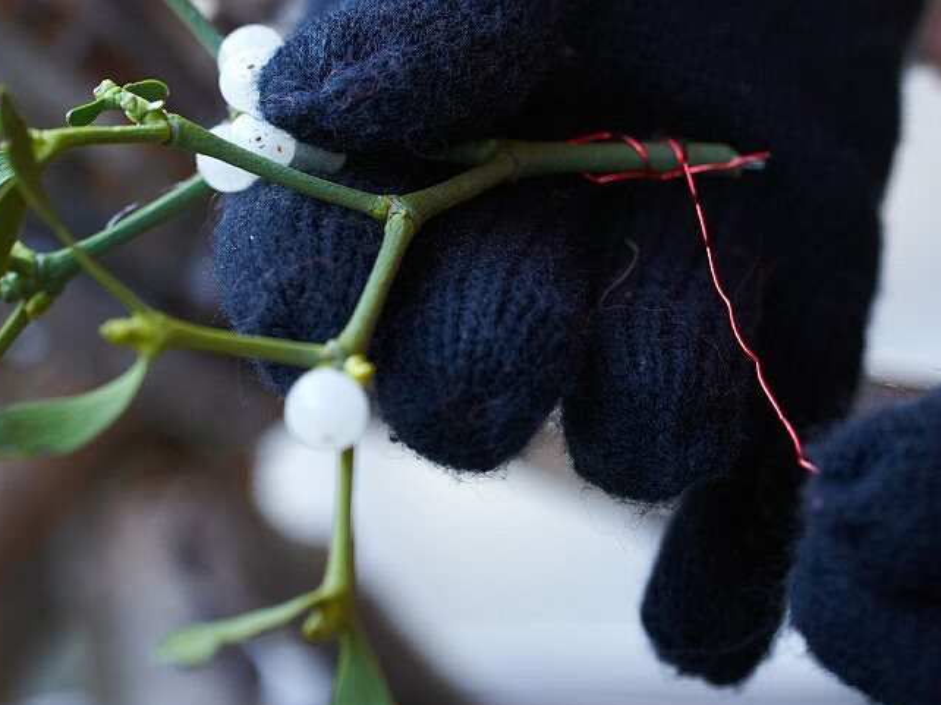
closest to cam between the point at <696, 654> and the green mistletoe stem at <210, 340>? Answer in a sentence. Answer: In this photo, of the point at <696, 654> and the green mistletoe stem at <210, 340>, the one closer to the camera is the green mistletoe stem at <210, 340>.
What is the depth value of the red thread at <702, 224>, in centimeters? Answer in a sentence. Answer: Along the camera's viewing axis, the red thread at <702, 224> is 27.3 cm out.
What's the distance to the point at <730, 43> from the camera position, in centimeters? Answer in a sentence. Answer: The camera sees the point at <730, 43> at a depth of 29.9 cm.
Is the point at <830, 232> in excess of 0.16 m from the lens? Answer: yep
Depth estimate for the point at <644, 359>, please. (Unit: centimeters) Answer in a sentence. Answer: The point at <644, 359> has a depth from the camera of 26.0 cm.
